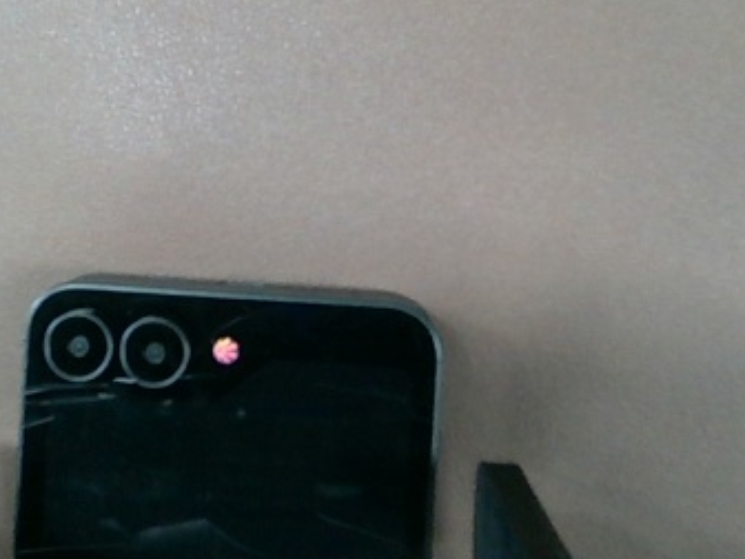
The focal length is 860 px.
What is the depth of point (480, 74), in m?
0.161
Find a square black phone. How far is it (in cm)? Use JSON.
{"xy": [225, 500], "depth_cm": 15.1}
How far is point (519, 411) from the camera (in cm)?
16.0
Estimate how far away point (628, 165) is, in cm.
15.9
